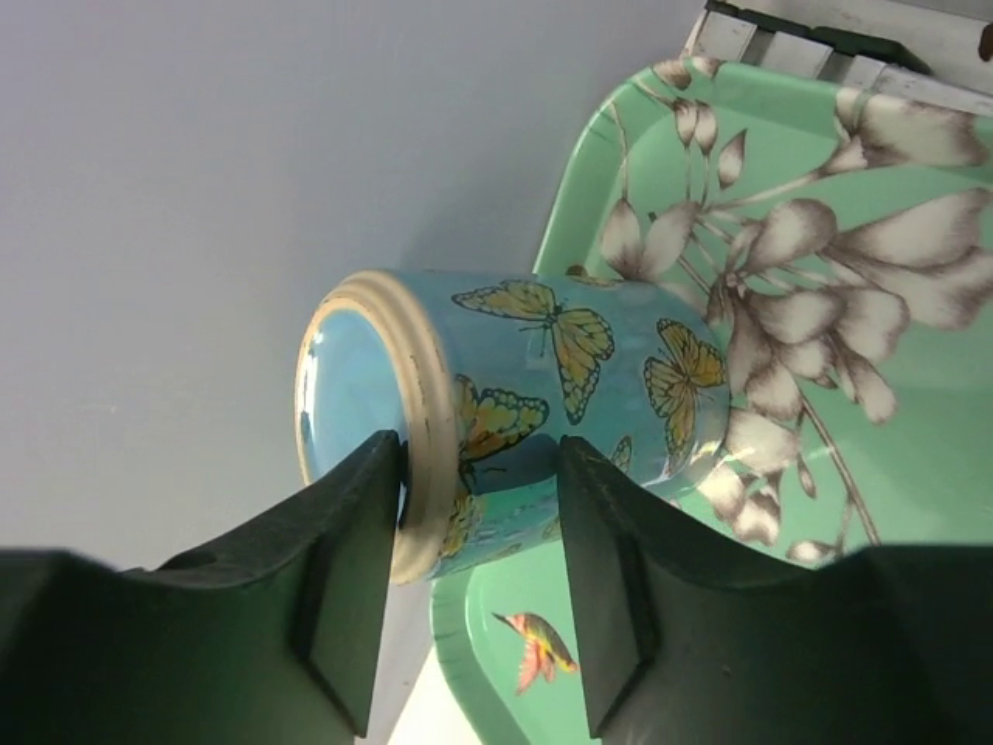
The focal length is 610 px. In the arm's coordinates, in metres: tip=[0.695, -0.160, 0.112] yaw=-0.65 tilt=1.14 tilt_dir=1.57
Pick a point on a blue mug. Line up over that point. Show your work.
Blue mug: pixel (590, 357)
Going straight down, the gripper lands at: (481, 447)
Error right in the image ≈ 0.007 m
Error up in the image ≈ 0.022 m
Image right, in the arm's axes = (cos(yaw), sin(yaw)) = (cos(-0.65), sin(-0.65)) = (0.796, -0.605)
Image up, in the arm's axes = (-sin(yaw), cos(yaw)) = (0.605, 0.796)
Move = error right × image right + error up × image up = 0.007 × (0.796, -0.605) + 0.022 × (0.605, 0.796) = (0.019, 0.013) m
New position = tip + move = (0.695, -0.160) + (0.019, 0.013) = (0.714, -0.147) m
Distance to move = √(0.019² + 0.013²) = 0.023 m
Lined up to begin with (within 0.02 m)? 0.023 ≥ 0.02, so no
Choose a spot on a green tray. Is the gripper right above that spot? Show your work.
Green tray: pixel (869, 404)
Going straight down, the gripper lands at: (481, 447)
Error right in the image ≈ 0.051 m
Error up in the image ≈ 0.010 m
Image right, in the arm's axes = (cos(yaw), sin(yaw)) = (cos(-0.65), sin(-0.65)) = (0.796, -0.605)
Image up, in the arm's axes = (-sin(yaw), cos(yaw)) = (0.605, 0.796)
Move = error right × image right + error up × image up = 0.051 × (0.796, -0.605) + 0.010 × (0.605, 0.796) = (0.047, -0.023) m
New position = tip + move = (0.695, -0.160) + (0.047, -0.023) = (0.742, -0.183) m
Distance to move = √(0.047² + (-0.023)²) = 0.052 m
Lined up (within 0.02 m)? 0.052 ≥ 0.02, so no
